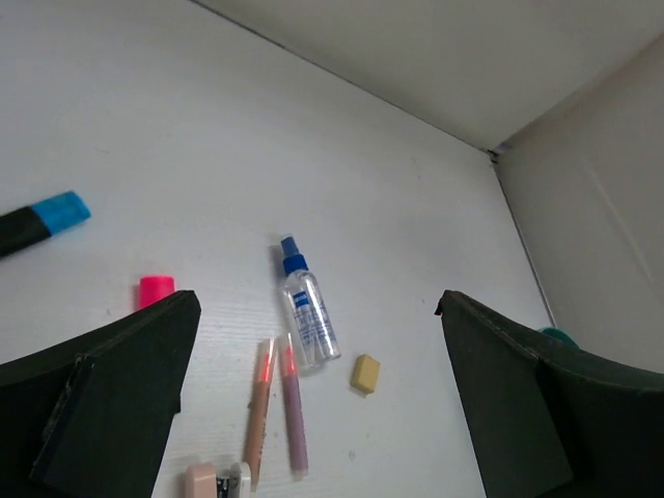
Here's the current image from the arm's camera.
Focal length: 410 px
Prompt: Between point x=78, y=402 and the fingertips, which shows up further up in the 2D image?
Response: The fingertips.

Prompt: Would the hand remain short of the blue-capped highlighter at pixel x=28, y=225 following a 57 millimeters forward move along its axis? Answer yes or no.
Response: Yes.

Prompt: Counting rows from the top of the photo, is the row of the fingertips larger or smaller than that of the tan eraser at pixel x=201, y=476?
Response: Smaller.

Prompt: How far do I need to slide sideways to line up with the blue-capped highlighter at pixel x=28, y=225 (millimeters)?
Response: Left by 207 millimeters.

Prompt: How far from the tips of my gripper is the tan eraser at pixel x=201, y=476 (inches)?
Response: Approx. 7.7 inches.

